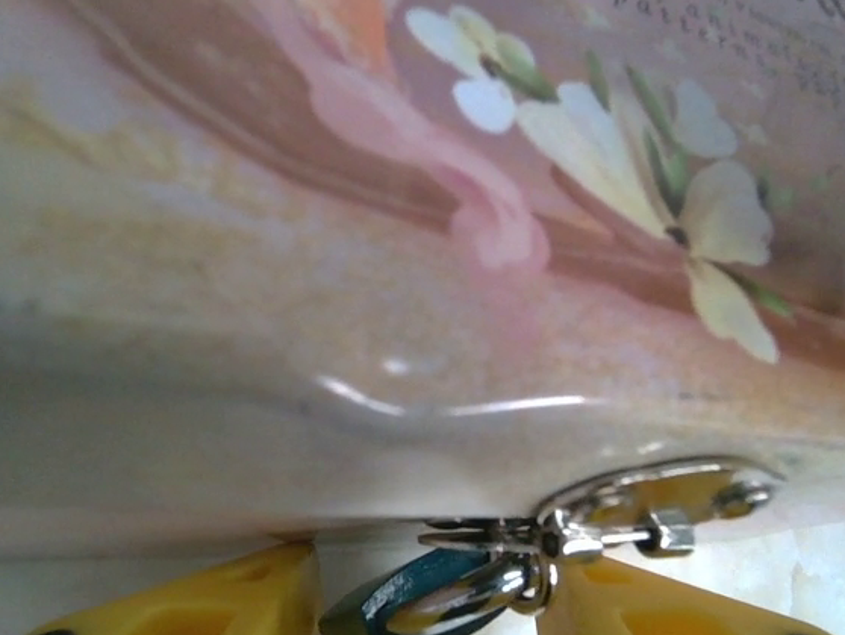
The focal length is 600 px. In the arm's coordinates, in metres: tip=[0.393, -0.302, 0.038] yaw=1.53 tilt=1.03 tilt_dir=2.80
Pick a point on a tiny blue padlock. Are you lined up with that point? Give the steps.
Tiny blue padlock: at (353, 628)
Going straight down, the gripper lands at: (428, 574)
Error right in the image ≈ -0.014 m
Error up in the image ≈ -0.009 m
Image right, in the arm's axes = (cos(yaw), sin(yaw)) = (cos(1.53), sin(1.53)) = (0.041, 0.999)
Image up, in the arm's axes = (-sin(yaw), cos(yaw)) = (-0.999, 0.041)
Move = error right × image right + error up × image up = -0.014 × (0.041, 0.999) + (-0.009) × (-0.999, 0.041) = (0.008, -0.014) m
Target = tip + move = (0.393, -0.302) + (0.008, -0.014) = (0.401, -0.316) m
Distance to move = √(0.008² + (-0.014)²) = 0.016 m
Lined up (within 0.02 m)? 0.016 < 0.02, so yes
